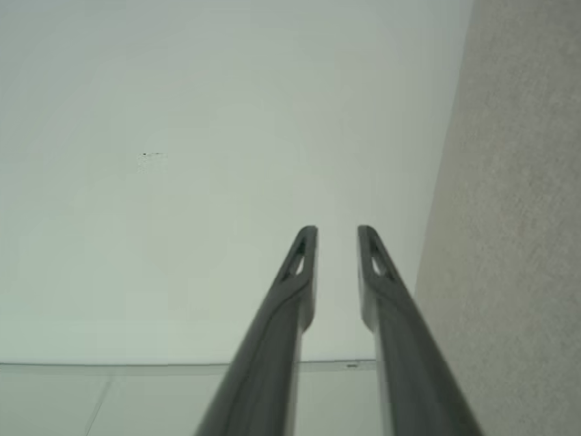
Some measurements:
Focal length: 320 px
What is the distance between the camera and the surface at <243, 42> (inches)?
19.8
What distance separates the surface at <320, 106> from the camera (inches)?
21.5
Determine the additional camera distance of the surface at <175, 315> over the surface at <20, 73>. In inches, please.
12.7
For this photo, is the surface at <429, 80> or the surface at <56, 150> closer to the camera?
surface at <429, 80>
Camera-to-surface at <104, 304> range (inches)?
33.4
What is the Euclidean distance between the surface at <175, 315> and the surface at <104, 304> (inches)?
6.8
